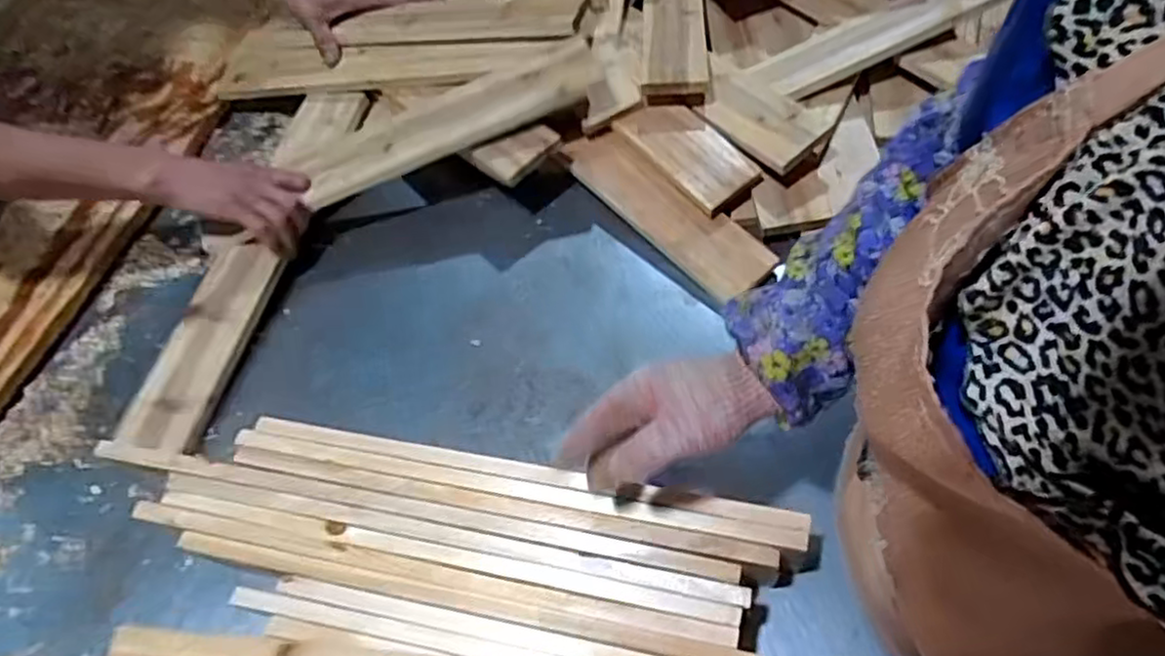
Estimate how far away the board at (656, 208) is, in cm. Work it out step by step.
Opposite edges: (583, 138), (755, 286)
Physical size ≈ 26.0 cm
Size in pixels = √((755 − 583)² + (286 − 138)²) = 227 px
Focal length ≈ 690 px
Distance from the camera = focal length × physical size / size in pixels = 690 × 26.0 / 227 = 79.0 cm
